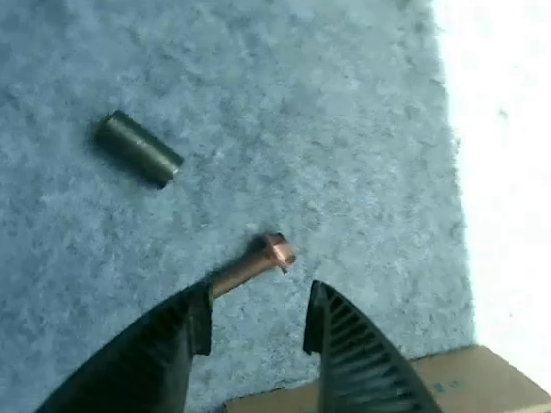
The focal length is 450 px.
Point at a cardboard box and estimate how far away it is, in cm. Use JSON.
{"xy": [465, 390], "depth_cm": 22.2}
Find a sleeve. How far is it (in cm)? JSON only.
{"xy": [139, 150], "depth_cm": 18.5}
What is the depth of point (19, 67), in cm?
18.3
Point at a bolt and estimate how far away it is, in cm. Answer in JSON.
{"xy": [251, 263], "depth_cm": 21.0}
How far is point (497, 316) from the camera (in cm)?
25.9
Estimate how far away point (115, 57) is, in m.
0.19
